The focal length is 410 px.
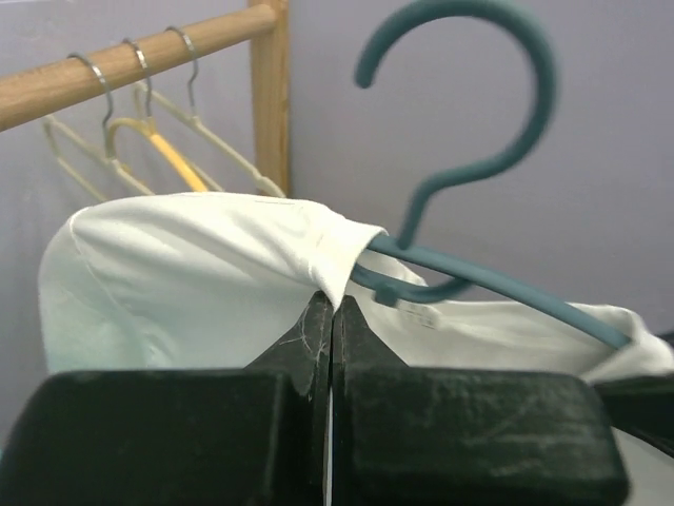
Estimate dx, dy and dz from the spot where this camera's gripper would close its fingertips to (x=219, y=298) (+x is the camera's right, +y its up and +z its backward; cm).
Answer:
(-4.6, -0.1, -1.9)

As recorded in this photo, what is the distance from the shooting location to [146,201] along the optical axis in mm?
165

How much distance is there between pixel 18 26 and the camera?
17.01 inches

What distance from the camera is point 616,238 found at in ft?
1.772

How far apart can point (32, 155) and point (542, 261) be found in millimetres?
701

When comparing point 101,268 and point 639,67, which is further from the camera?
point 639,67

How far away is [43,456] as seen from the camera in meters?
0.030

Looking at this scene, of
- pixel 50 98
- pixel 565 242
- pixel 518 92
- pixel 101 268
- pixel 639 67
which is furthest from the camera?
pixel 565 242

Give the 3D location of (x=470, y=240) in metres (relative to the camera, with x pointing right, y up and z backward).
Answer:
(0.219, 0.023, -0.678)

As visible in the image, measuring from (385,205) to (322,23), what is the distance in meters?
0.313

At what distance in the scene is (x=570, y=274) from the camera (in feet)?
1.979

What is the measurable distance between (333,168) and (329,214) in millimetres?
645

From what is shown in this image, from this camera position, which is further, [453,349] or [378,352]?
[453,349]

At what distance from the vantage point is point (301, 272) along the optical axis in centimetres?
14.1

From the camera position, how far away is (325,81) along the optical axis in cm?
69.5

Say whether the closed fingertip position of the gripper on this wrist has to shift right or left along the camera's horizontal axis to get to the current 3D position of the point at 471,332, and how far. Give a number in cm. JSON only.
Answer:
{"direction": "right", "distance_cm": 6.0}

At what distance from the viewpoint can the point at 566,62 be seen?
0.479 metres

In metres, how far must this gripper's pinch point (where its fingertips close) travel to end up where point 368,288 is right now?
0.024

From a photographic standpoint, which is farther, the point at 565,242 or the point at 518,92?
the point at 565,242

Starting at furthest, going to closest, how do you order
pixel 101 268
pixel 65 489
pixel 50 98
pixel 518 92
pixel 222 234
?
pixel 518 92 > pixel 50 98 > pixel 101 268 > pixel 222 234 > pixel 65 489

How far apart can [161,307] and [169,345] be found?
0.022m

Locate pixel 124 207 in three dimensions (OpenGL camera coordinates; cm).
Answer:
(-8.7, 2.0, -16.8)

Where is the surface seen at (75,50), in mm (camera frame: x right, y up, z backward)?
(-309, 241, -481)

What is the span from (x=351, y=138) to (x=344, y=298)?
2.051 feet

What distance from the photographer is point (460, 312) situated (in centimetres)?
17.7

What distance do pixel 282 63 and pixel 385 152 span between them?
252 mm

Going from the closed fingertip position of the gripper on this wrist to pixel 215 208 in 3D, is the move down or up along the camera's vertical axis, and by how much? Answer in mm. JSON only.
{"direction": "up", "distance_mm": 35}
